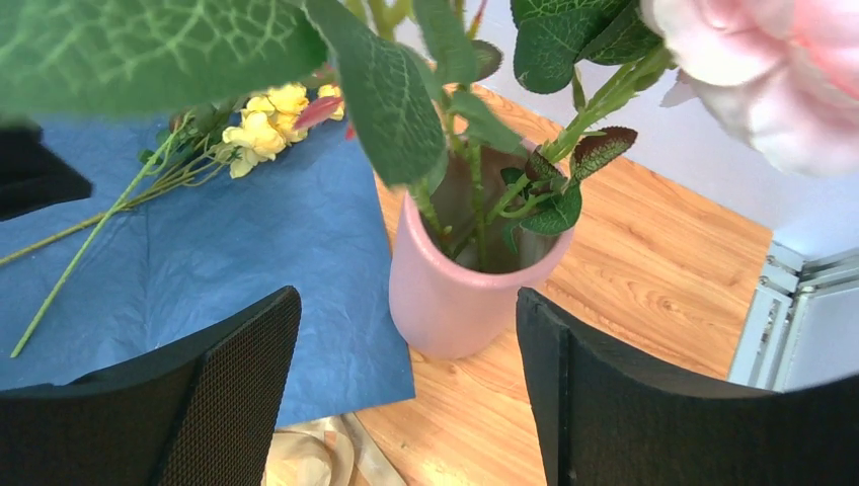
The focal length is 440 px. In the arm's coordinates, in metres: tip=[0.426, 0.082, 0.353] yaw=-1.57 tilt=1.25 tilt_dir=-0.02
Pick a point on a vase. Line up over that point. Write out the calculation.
Vase: at (452, 301)
Where the gripper would land: (398, 376)
Offset right in the picture ≈ 0.027 m
Offset up in the picture ≈ 0.021 m
Picture right, in the arm's axes = (cos(yaw), sin(yaw)) = (cos(-1.57), sin(-1.57)) = (0.001, -1.000)
Picture up, in the arm's axes = (-sin(yaw), cos(yaw)) = (1.000, 0.001)
Move = offset right × picture right + offset up × picture up = 0.027 × (0.001, -1.000) + 0.021 × (1.000, 0.001) = (0.021, -0.027) m
Target = tip + move = (0.426, 0.082) + (0.021, -0.027) = (0.447, 0.055) m
Length of the move = √(0.021² + (-0.027)²) = 0.034 m
Lined up already (within 0.02 m)? 0.034 ≥ 0.02, so no
